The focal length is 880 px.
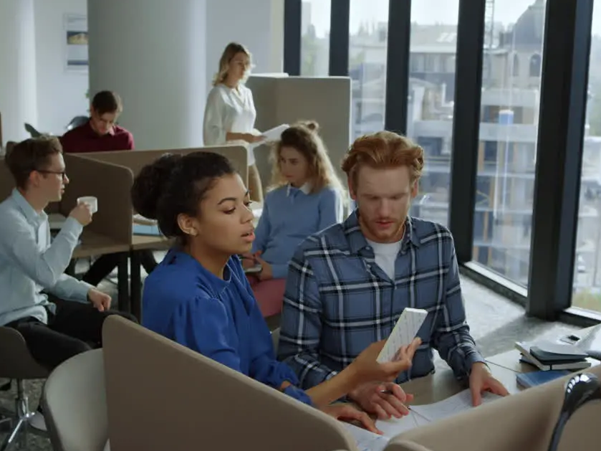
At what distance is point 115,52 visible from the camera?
21.6ft

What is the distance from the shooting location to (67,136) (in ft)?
18.5

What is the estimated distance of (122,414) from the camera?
167 cm

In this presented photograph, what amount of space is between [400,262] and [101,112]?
11.8 feet

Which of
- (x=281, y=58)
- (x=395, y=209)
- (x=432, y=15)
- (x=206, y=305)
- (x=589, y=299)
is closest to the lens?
(x=206, y=305)

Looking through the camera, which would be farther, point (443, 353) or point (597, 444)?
point (443, 353)

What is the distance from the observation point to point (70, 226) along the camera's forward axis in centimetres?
353

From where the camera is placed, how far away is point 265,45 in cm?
826

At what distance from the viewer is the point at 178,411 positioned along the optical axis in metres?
1.51

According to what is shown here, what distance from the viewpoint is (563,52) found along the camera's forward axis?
4769 millimetres

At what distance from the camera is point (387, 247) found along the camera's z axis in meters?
2.36

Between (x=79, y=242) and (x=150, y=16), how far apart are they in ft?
9.16

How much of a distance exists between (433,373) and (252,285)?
5.10ft

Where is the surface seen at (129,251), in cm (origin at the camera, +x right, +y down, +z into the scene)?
(-84, 13, 434)

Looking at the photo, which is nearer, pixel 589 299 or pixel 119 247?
pixel 119 247

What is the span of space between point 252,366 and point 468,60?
14.2 feet

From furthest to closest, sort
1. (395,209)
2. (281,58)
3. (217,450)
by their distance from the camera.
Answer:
(281,58)
(395,209)
(217,450)

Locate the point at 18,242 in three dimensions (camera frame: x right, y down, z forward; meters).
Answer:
(-1.05, 0.06, 3.29)

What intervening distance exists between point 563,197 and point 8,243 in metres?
3.06

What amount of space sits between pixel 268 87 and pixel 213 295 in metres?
4.74

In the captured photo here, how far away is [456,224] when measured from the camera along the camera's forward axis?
633cm

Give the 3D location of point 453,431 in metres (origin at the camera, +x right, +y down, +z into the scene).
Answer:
(0.22, 0.30, 1.27)

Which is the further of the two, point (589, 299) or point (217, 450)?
point (589, 299)
